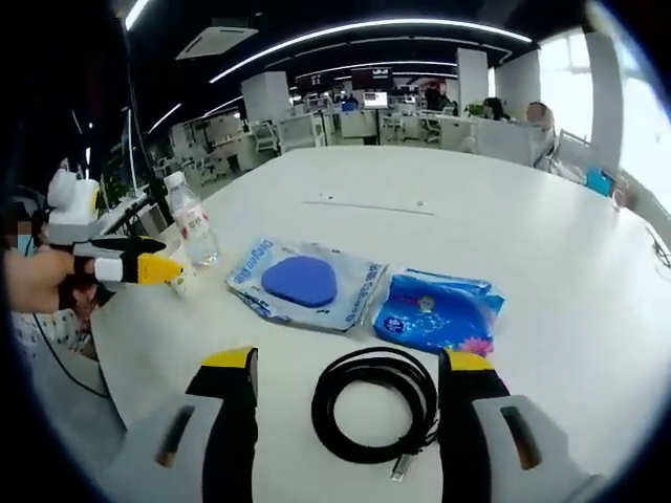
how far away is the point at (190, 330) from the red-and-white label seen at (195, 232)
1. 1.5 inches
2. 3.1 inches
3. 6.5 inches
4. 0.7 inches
3.

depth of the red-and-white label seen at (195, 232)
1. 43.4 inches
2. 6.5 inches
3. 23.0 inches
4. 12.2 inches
4.

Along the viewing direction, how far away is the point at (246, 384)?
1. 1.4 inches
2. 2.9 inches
2.

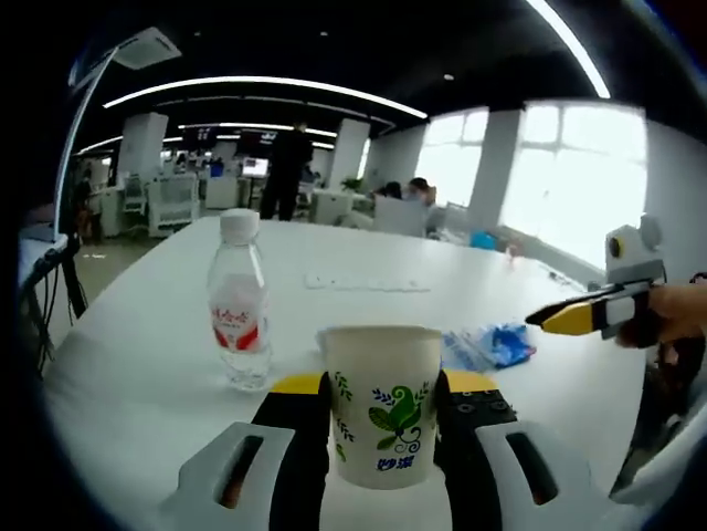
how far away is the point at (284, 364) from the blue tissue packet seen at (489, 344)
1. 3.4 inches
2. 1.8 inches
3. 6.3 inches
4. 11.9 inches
4.

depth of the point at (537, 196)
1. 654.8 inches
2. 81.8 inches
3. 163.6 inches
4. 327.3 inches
2.

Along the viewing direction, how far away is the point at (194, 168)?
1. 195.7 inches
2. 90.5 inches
2.

